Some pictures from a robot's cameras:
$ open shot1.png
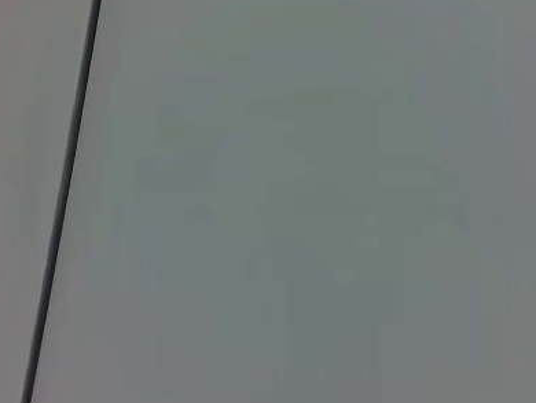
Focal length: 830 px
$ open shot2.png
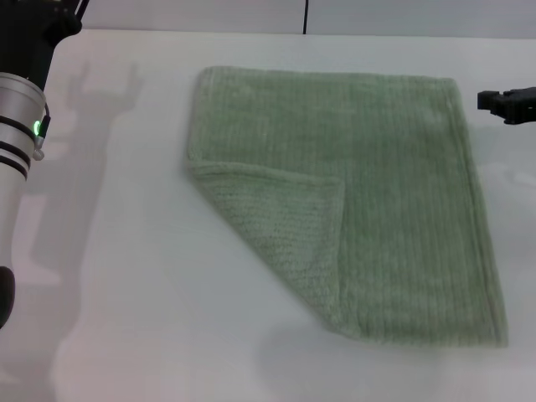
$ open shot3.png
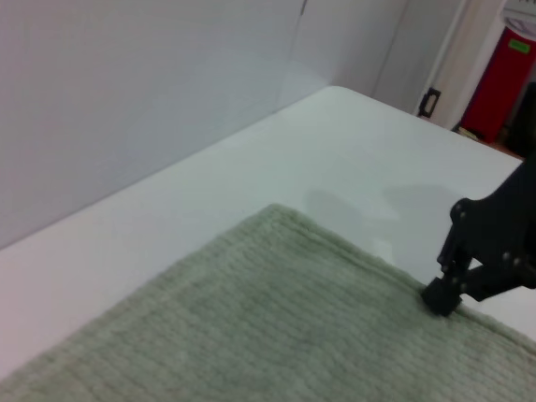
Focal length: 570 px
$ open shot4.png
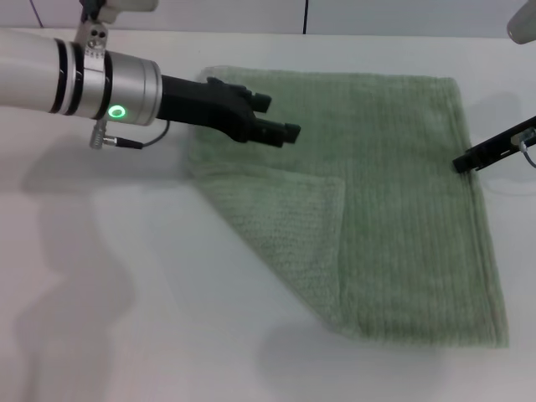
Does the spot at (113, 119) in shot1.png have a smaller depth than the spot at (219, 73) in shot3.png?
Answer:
yes
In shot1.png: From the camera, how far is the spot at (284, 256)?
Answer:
349 mm
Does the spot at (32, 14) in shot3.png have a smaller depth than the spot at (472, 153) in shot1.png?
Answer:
yes
